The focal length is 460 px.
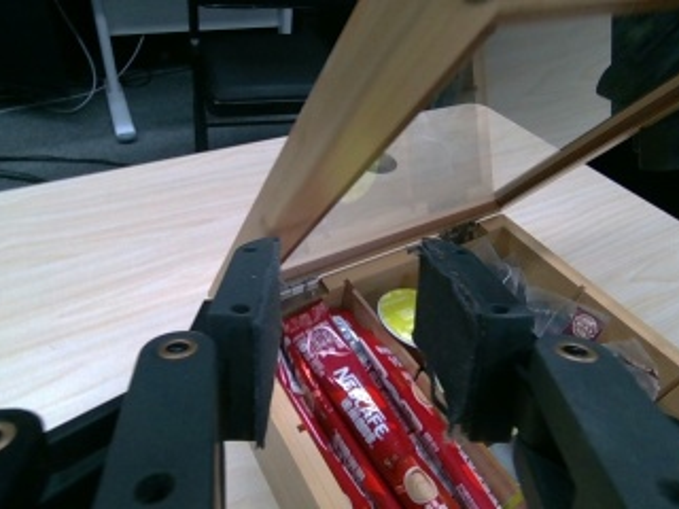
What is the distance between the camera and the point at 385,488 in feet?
0.66

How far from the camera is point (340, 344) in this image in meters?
0.24

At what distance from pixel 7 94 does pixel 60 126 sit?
1.100ft

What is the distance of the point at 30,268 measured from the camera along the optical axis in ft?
1.15

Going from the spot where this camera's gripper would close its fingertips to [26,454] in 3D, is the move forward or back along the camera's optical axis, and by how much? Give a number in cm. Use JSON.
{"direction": "back", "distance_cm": 6.0}

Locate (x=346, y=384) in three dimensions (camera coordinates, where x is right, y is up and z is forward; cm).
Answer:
(0.3, -6.3, 22.3)

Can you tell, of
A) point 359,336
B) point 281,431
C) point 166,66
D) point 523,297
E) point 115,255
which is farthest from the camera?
point 166,66

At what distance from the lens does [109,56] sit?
171.6 centimetres

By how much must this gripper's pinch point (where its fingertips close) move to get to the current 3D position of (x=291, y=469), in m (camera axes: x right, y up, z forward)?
(-0.024, -0.089, 0.092)

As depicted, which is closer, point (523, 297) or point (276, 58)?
point (523, 297)

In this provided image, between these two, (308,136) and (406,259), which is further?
(406,259)

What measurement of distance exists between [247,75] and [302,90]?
0.487ft

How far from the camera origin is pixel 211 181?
0.47m

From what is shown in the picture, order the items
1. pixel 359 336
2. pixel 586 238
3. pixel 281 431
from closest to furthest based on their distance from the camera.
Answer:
pixel 281 431 < pixel 359 336 < pixel 586 238

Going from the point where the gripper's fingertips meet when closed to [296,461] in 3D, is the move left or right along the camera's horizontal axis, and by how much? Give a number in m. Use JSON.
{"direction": "left", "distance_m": 0.022}

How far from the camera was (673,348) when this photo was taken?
0.28 m

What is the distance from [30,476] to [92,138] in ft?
6.01

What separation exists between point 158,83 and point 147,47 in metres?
0.21

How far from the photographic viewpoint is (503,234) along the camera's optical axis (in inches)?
13.51

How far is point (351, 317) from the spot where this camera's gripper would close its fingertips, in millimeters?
164

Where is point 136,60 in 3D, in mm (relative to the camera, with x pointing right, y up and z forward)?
(-917, 879, 2022)

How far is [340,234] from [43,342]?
224mm

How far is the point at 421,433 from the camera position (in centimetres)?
21.8

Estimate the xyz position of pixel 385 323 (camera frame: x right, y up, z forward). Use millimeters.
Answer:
(25, -38, 259)

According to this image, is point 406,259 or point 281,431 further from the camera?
point 406,259

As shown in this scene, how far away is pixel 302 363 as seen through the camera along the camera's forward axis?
23.9cm

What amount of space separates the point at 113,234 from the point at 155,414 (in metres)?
0.37
